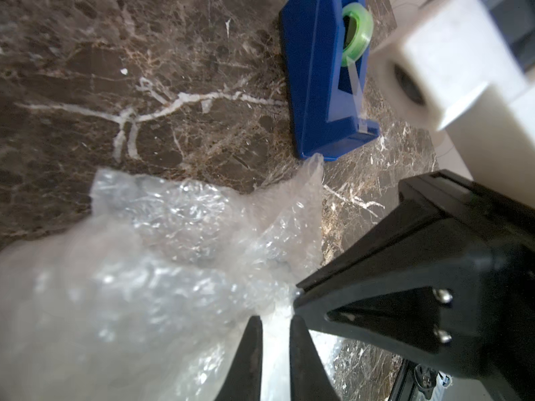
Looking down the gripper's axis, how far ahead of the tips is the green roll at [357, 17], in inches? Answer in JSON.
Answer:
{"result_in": 7.0}
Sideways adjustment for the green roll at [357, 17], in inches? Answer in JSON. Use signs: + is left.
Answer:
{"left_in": -2.8}
